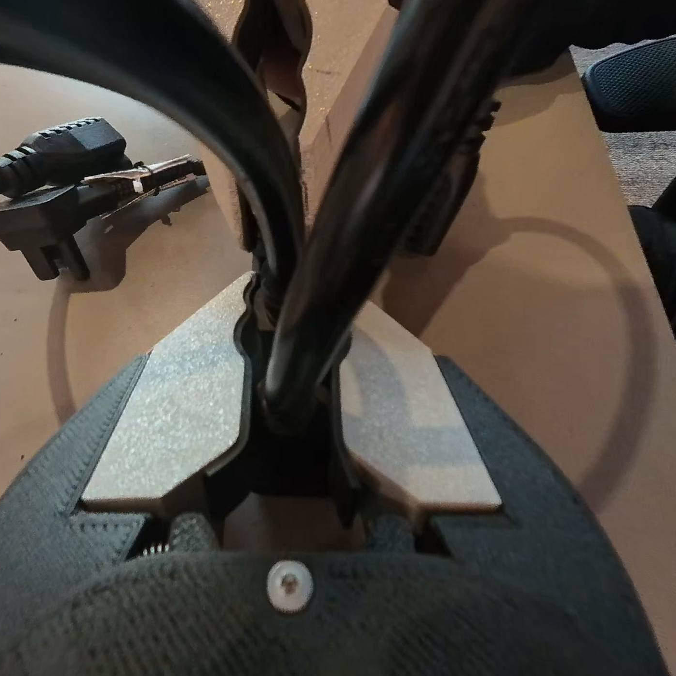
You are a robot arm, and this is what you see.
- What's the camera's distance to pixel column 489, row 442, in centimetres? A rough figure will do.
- 8 centimetres
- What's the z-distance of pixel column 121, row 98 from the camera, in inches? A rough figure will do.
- 9 inches
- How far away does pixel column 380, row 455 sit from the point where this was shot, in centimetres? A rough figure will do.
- 7 centimetres
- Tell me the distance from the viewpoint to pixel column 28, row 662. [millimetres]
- 42 millimetres
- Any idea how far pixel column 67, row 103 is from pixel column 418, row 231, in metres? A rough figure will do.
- 0.25 metres
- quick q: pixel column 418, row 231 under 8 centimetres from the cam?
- no
